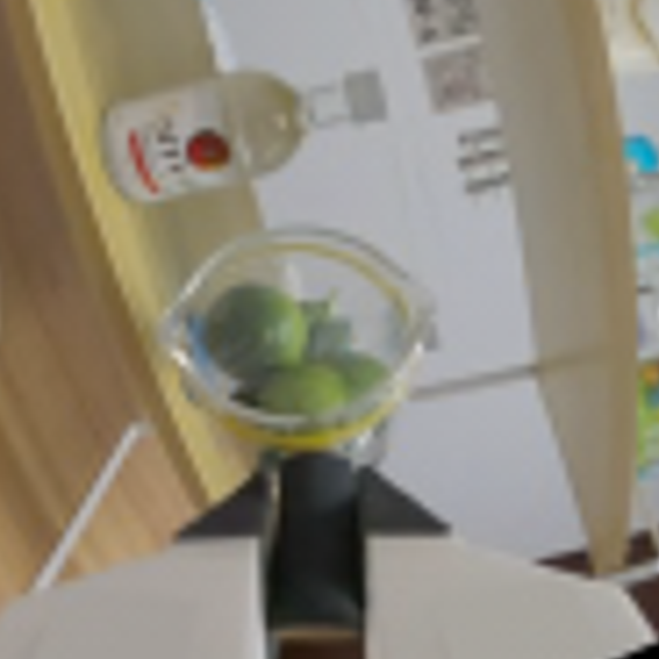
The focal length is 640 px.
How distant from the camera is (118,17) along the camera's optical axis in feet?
0.727

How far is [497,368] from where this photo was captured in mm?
2355

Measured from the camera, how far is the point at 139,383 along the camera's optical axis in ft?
0.741

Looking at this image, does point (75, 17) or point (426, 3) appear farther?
point (426, 3)

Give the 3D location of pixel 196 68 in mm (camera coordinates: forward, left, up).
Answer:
(310, 72, 139)

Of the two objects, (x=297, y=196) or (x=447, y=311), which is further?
(x=447, y=311)

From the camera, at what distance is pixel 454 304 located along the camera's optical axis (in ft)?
7.333

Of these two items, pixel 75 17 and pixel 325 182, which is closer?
pixel 75 17

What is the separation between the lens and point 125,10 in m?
0.229

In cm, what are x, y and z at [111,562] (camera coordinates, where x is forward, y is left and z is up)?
(43.1, 15.7, -18.4)

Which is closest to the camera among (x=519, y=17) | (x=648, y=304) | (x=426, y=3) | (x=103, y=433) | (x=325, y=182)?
(x=519, y=17)

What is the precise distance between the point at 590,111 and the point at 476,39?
73.47 inches

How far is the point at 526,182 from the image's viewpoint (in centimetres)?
29.7

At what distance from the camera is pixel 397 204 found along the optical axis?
2071 millimetres

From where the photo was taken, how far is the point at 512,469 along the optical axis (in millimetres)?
2600

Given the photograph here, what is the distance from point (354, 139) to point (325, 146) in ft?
0.323

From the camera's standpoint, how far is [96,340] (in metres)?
0.464

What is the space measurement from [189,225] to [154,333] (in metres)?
0.069

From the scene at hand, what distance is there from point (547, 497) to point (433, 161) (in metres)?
1.647

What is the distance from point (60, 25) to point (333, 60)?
1.842 metres

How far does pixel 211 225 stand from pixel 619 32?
20.7 centimetres

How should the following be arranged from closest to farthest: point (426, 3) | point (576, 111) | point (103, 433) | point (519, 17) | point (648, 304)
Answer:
point (576, 111) < point (519, 17) < point (648, 304) < point (103, 433) < point (426, 3)

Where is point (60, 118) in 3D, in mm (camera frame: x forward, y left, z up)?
(179, 87, 65)
